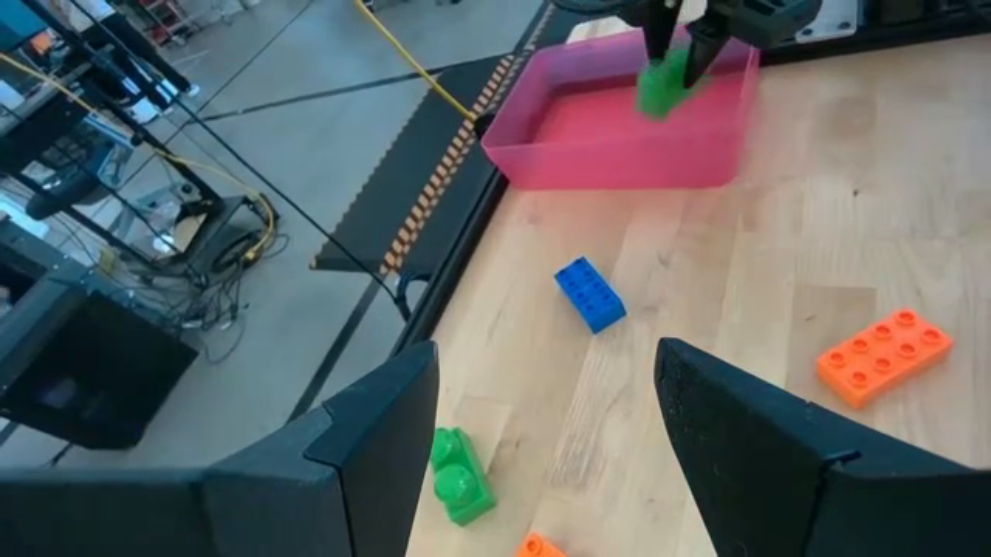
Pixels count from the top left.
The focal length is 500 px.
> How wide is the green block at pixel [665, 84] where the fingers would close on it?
3.7 cm
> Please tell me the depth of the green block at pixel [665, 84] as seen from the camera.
42.0 cm
